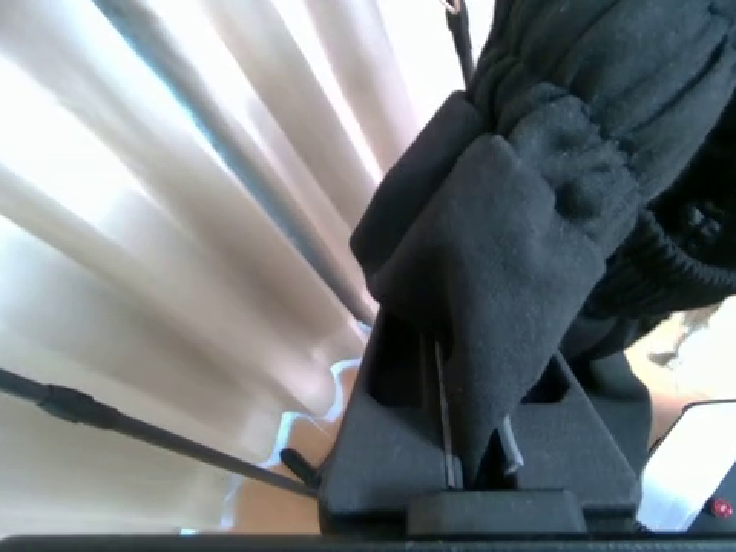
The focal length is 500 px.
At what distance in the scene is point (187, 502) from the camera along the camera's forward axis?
121.3 cm

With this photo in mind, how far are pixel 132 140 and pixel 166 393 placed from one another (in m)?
0.510

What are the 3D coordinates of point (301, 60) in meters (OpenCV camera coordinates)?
(-0.108, -0.354, 0.835)

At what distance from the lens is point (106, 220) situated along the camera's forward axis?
0.779 meters

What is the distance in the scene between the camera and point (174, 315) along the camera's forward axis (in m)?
0.935

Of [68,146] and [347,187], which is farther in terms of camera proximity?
[347,187]

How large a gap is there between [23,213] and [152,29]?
0.974ft

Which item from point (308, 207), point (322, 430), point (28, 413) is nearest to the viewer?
point (28, 413)

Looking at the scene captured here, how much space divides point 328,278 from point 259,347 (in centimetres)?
21.5

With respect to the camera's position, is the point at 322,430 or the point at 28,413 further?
the point at 322,430

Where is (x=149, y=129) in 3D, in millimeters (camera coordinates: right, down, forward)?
(-312, -211, 750)

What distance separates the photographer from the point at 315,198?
1054mm

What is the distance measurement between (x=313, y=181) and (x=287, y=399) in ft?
1.853

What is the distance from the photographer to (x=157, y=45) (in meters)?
0.706

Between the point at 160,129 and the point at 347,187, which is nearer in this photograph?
the point at 160,129

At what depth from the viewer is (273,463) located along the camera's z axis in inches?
53.52

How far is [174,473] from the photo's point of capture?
3.779 feet

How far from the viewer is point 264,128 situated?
2.902ft

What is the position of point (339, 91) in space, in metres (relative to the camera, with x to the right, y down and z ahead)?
(-0.054, -0.363, 0.995)

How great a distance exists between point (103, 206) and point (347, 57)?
0.502 m

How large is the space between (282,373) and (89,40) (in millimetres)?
775

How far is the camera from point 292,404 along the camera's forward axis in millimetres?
1305

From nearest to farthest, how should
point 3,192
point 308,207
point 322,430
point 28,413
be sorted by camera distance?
point 3,192, point 28,413, point 308,207, point 322,430
